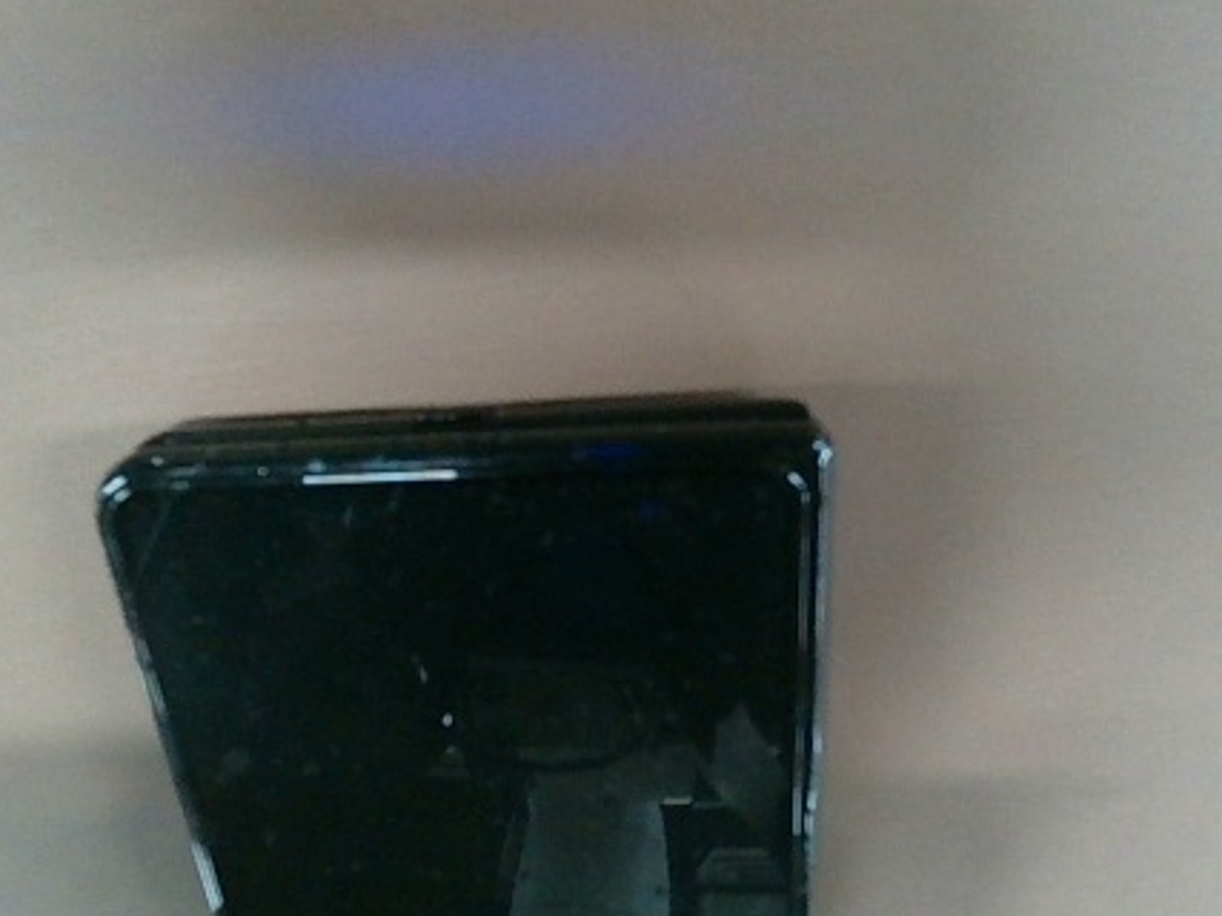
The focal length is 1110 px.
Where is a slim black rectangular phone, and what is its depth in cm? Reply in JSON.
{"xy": [479, 662], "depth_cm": 11.5}
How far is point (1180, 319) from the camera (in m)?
0.112
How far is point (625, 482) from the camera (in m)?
0.105
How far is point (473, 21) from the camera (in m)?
0.099
